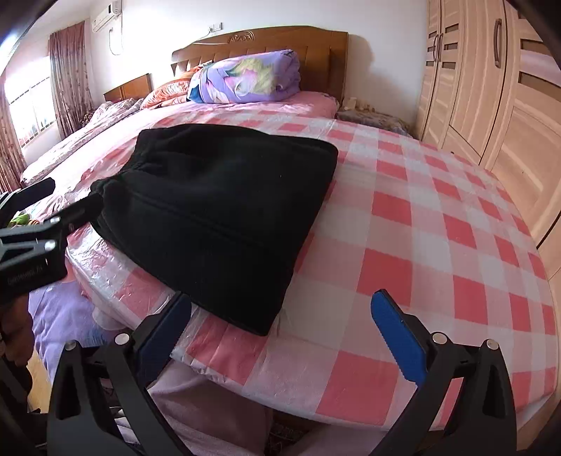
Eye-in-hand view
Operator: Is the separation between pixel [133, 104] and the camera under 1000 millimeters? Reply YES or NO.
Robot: NO
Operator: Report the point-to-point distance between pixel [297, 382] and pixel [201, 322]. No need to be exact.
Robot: around 99 millimeters
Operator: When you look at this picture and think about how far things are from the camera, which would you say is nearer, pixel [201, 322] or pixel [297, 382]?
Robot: pixel [297, 382]
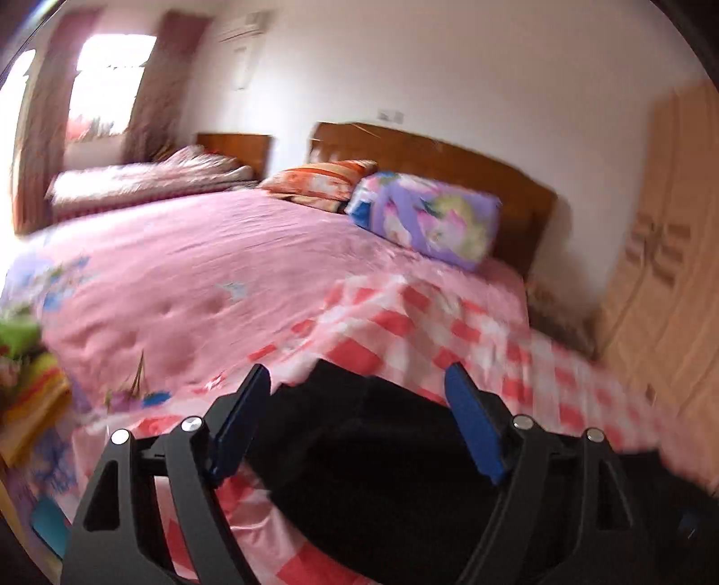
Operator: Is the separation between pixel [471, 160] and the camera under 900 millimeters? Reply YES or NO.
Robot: NO
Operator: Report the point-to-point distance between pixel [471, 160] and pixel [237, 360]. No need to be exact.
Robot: around 1715 millimeters
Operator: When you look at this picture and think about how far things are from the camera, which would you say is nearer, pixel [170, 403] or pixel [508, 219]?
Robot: pixel [170, 403]
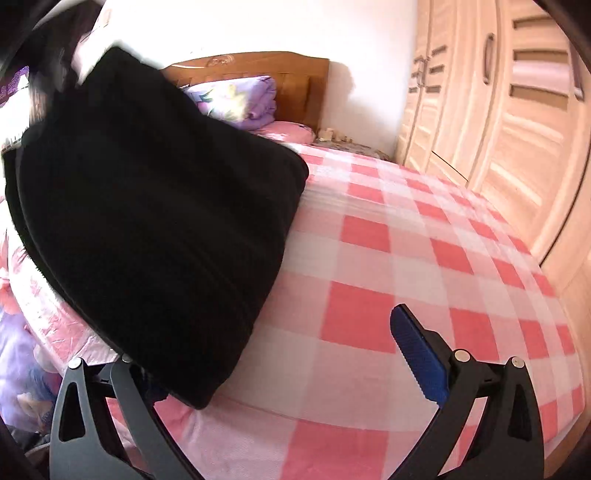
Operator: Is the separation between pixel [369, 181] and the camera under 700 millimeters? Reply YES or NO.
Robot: YES
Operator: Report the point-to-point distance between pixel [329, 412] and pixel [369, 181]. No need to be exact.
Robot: around 366 millimeters
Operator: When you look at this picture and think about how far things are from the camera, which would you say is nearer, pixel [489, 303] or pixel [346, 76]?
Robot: pixel [489, 303]
